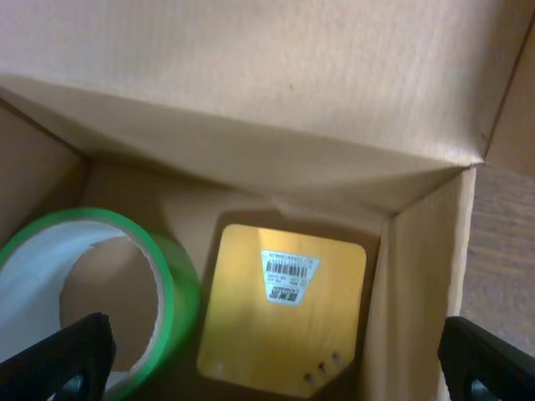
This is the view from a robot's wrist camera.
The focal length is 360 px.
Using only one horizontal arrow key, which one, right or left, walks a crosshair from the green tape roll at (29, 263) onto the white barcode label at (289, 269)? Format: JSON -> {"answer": "right"}
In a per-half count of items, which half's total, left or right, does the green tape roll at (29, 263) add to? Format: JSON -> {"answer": "left"}
